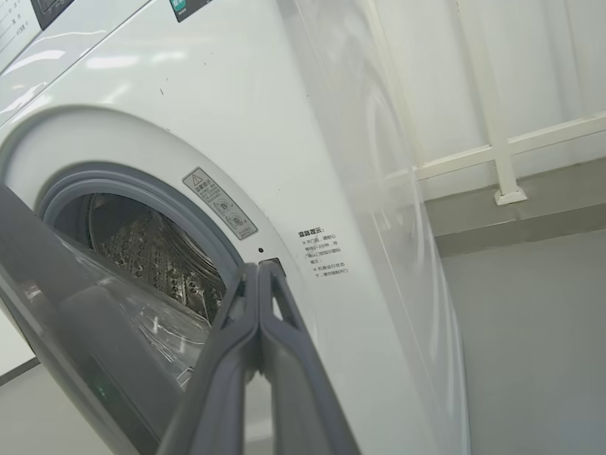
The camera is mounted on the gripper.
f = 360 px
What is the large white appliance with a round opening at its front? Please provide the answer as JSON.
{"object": "washing machine"}
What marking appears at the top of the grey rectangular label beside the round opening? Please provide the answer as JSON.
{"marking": "a warning triangle symbol"}
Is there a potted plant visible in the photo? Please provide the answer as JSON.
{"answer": "no"}
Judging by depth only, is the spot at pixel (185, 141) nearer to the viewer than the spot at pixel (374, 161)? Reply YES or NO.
YES.
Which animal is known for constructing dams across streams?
The beaver is known for constructing dams across streams.
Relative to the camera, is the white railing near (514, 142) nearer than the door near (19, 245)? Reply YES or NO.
NO.
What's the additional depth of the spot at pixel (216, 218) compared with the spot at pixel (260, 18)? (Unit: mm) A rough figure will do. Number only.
97
